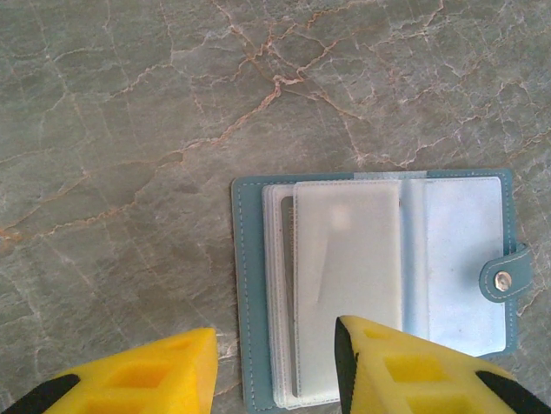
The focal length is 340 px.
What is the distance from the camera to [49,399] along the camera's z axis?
0.058m

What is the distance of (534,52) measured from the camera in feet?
0.667

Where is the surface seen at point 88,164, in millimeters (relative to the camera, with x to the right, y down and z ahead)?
(-72, -16, 130)

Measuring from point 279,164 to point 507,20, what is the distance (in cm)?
16.4

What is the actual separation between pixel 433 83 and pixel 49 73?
17.8 centimetres

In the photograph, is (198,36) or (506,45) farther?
(506,45)

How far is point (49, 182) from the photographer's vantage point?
0.414 ft

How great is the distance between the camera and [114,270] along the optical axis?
0.134m

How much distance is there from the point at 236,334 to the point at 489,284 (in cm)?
12.5

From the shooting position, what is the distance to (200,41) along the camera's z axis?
14.3 centimetres

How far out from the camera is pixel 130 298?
0.445 ft

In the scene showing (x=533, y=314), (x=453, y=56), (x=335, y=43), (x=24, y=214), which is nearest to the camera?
(x=24, y=214)

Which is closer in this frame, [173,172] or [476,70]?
[173,172]

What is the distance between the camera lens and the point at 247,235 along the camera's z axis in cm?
14.8

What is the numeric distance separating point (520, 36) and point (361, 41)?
0.107 m

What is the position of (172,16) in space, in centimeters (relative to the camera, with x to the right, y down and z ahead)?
(-4.2, -7.8, 14.0)

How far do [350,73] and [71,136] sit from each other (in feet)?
0.412

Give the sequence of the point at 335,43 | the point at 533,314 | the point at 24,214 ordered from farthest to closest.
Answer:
the point at 533,314 > the point at 335,43 > the point at 24,214

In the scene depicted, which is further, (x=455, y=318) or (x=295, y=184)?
(x=455, y=318)

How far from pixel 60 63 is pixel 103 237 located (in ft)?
0.222

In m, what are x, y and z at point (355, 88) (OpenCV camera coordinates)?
(0.039, -0.058, 0.166)

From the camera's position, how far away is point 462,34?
7.35 inches

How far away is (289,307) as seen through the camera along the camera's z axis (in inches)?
5.95
